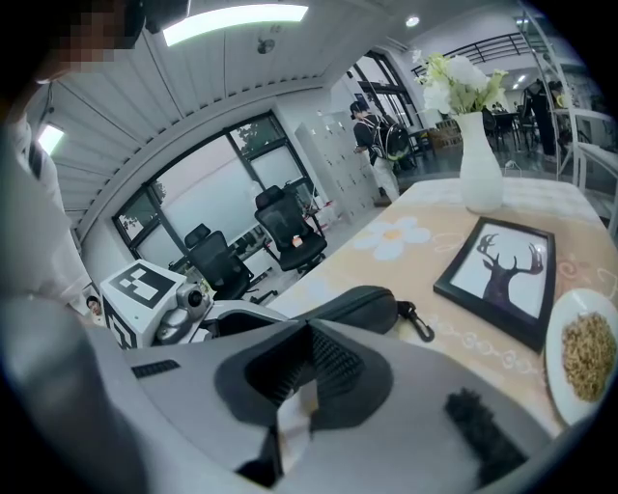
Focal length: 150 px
Operator: Of the spot at pixel (x=318, y=115) and the spot at pixel (x=359, y=253), which lies nearer to the camera?
Robot: The spot at pixel (x=359, y=253) is the nearer one.
Operator: distance camera the spot at pixel (x=419, y=166)
Roughly is fine.
Robot: About 8 ft from the camera.
Operator: Say the depth of the spot at pixel (x=248, y=264). Roughly is fine.
Robot: About 7 ft.
Operator: Find the depth of the spot at pixel (x=263, y=254). Roughly is fine.
Robot: Depth: 8 ft.
Operator: Let me check the distance from the spot at pixel (x=419, y=166) to the spot at pixel (x=263, y=254). Roughly is fine.
Robot: Close to 12 ft.
Operator: From the spot at pixel (x=390, y=333), how far is the spot at pixel (x=248, y=264)? Roughly is fine.
Robot: 8 ft
Operator: Where along the depth axis is the spot at pixel (x=426, y=211), counting from the camera? Roughly is fine.
Robot: About 1 ft from the camera.
